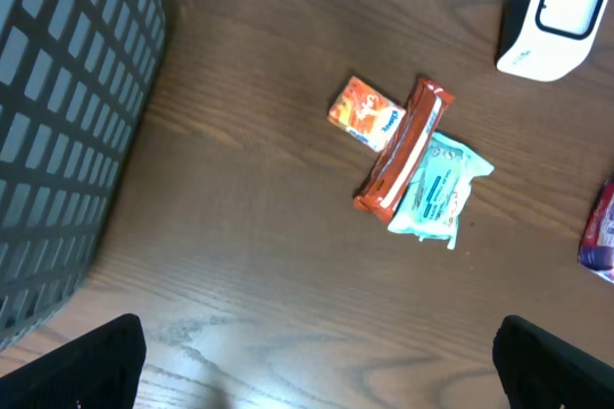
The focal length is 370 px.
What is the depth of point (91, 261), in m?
0.394
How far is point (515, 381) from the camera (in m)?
0.087
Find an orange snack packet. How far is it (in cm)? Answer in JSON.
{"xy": [379, 198], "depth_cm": 41.4}
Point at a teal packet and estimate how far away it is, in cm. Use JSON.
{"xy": [440, 185], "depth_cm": 41.3}
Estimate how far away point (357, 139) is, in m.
0.442
